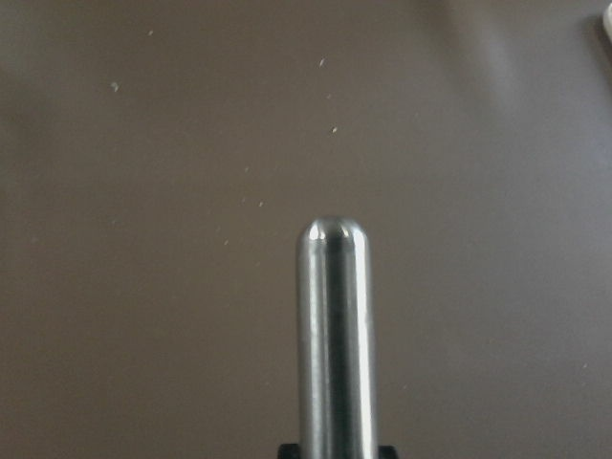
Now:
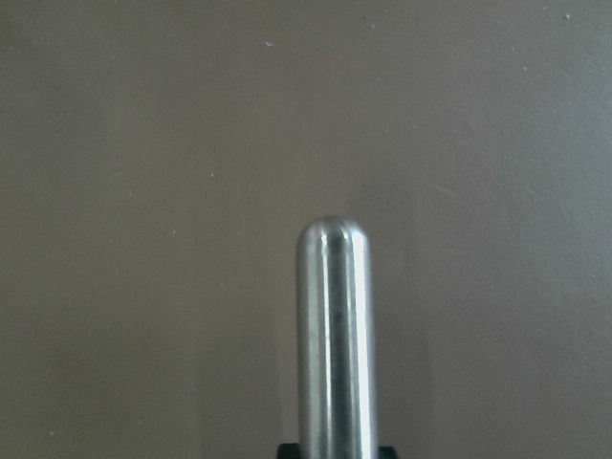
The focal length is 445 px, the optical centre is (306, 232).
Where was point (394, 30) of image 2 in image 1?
[137, 216]
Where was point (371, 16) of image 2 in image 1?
[121, 207]
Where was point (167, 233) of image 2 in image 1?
out of view
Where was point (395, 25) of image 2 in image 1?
[138, 212]
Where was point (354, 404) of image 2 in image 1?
moved
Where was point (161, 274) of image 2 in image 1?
out of view
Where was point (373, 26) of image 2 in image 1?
[122, 214]
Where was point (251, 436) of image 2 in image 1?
out of view
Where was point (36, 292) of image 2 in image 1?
out of view
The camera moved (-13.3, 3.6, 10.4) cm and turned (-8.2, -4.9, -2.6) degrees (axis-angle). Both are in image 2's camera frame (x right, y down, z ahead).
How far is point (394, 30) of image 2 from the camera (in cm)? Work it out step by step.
Same point in image 1: (137, 216)
Lens distortion: small
With the camera's turn undone = (137, 216) rotated by (8.2, 4.9, 2.6) degrees = (179, 146)
Parallax in x = 179 - 394 = -215 px
Pixels from centre = 179 - 306 = -127 px
Depth = (focal length · move right - pixels from centre · move ahead) / parallax = (445 · (-13.3) - (-127) · 10.4) / (-215) = (-5918.5 - (-1320.8)) / (-215) = -4597.7 / (-215) = 21.4 cm
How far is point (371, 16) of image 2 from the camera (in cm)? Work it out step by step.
Same point in image 1: (121, 207)
Lens distortion: small
With the camera's turn undone = (121, 207) rotated by (8.2, 4.9, 2.6) degrees = (164, 136)
Parallax in x = 164 - 371 = -207 px
Pixels from centre = 164 - 306 = -142 px
Depth = (focal length · move right - pixels from centre · move ahead) / parallax = (445 · (-13.3) - (-142) · 10.4) / (-207) = (-5918.5 - (-1476.8)) / (-207) = -4441.7 / (-207) = 21.5 cm
